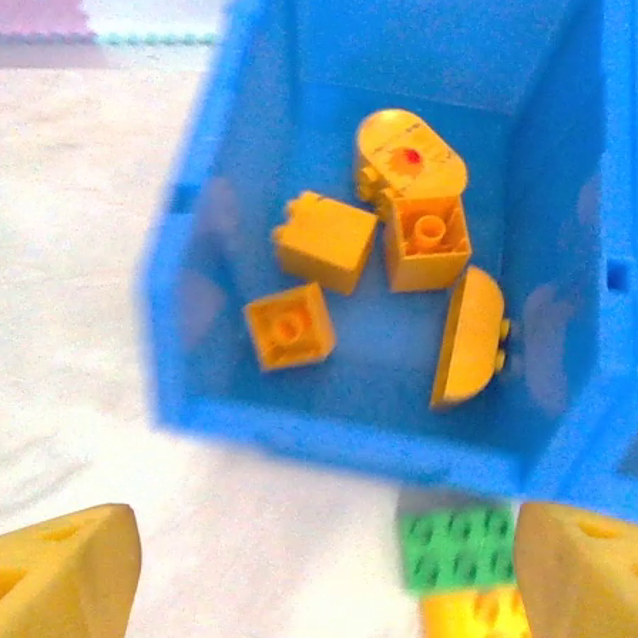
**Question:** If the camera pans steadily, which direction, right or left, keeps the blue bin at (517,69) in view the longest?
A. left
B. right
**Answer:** B

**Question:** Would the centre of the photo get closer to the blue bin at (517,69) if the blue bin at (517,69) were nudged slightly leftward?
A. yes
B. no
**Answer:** A

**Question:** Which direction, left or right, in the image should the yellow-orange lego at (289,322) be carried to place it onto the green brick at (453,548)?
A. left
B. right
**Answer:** B

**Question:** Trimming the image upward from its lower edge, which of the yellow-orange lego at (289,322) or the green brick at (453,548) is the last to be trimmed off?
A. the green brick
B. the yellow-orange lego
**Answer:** B

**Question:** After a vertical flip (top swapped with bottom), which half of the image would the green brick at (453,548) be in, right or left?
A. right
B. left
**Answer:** A

